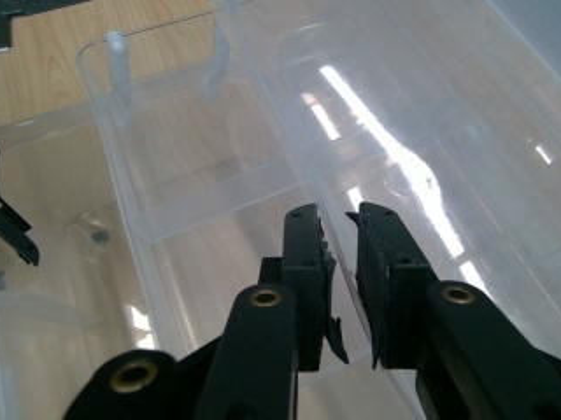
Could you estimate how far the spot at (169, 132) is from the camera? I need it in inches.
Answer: approximately 14.0 in
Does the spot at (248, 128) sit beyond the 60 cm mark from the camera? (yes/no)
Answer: no
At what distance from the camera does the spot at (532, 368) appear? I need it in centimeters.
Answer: approximately 5.0 cm
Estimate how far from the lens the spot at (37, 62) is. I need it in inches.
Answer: approximately 15.4 in
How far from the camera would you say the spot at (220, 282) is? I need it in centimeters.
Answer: approximately 29.6 cm
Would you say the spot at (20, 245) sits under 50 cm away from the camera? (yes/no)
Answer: yes
